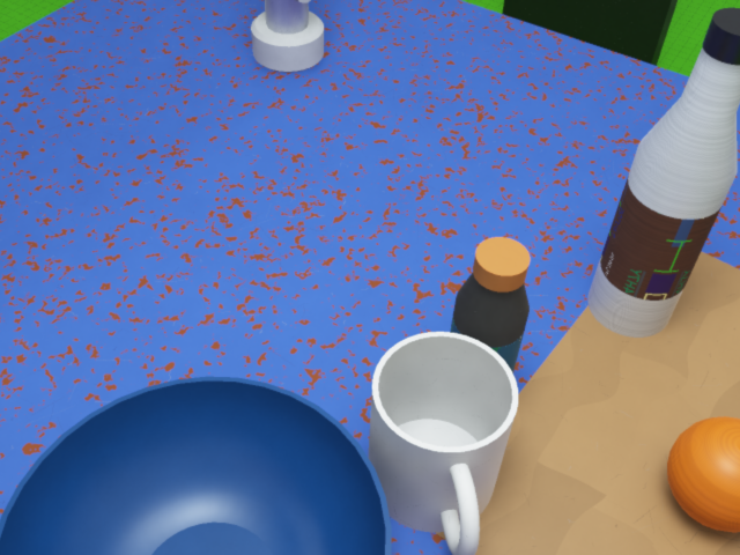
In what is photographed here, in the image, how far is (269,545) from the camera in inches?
18.70

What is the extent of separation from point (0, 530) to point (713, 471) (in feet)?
1.23

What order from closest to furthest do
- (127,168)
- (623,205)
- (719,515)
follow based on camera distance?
1. (719,515)
2. (623,205)
3. (127,168)

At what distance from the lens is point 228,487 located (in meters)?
0.49

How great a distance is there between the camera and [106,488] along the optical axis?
472 mm

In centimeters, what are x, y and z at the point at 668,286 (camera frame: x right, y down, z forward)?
(19.9, 0.6, 55.5)

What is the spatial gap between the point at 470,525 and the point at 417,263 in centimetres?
25.8

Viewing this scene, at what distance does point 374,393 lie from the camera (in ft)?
1.46

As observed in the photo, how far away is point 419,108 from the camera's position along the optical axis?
0.77m

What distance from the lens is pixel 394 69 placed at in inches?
32.07

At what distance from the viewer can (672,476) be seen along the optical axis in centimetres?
48.4

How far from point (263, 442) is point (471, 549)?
138 mm

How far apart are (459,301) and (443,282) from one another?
0.14 metres

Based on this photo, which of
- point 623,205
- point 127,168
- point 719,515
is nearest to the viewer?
point 719,515

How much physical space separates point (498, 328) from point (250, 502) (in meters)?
0.18

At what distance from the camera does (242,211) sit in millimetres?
670

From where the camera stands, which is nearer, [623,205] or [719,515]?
[719,515]

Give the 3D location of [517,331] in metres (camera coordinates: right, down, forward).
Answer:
(0.085, 0.031, 0.479)

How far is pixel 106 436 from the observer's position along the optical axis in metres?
0.47

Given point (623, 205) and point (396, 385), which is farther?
point (623, 205)

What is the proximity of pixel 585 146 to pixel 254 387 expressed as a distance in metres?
0.41

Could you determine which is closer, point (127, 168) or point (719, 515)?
point (719, 515)

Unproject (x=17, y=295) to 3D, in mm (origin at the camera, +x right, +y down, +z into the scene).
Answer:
(-253, 13, 601)
